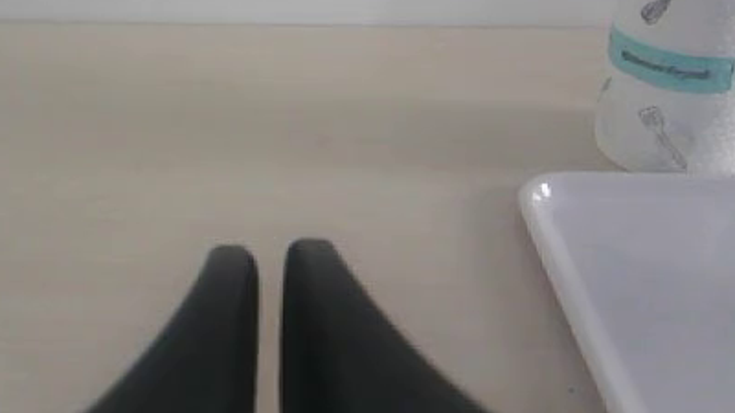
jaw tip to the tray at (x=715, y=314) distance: 35.5 cm
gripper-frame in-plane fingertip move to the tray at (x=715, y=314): right 19.7 cm and down 15.8 cm
